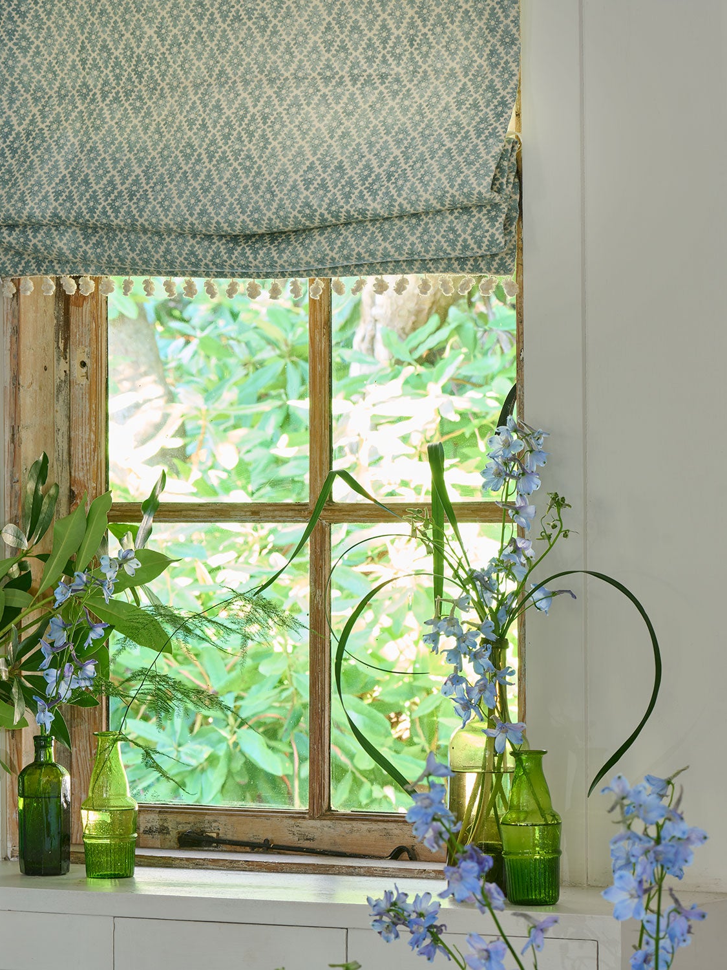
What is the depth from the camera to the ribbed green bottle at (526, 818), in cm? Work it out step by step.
Edge pixels: (530, 749), (530, 904)
Physical size across the line of sight ≈ 20.3 cm
Apparent size = 904 − 749 = 155 px
Focal length ≈ 2960 px
Distance from the camera = focal length × physical size ÷ apparent size = 2960 × 20.3 ÷ 155 = 387.7 cm
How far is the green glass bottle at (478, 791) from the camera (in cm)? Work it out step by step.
Edge pixels: (470, 723), (505, 889)
Physical size across the line of sight ≈ 22.6 cm
Apparent size = √((505 − 470)² + (889 − 723)²) = 170 px
Distance from the camera = focal length × physical size ÷ apparent size = 2960 × 22.6 ÷ 170 = 393.5 cm
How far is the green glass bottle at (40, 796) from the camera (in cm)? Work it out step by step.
Edge pixels: (45, 734), (44, 875)
Physical size across the line of sight ≈ 19.4 cm
Apparent size = √((45 − 44)² + (875 − 734)²) = 141 px
Distance from the camera = focal length × physical size ÷ apparent size = 2960 × 19.4 ÷ 141 = 407.3 cm
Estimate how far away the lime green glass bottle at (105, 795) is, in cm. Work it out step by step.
Edge pixels: (108, 731), (108, 878)
Physical size across the line of sight ≈ 20.2 cm
Apparent size = 878 − 731 = 147 px
Distance from the camera = focal length × physical size ÷ apparent size = 2960 × 20.2 ÷ 147 = 406.7 cm
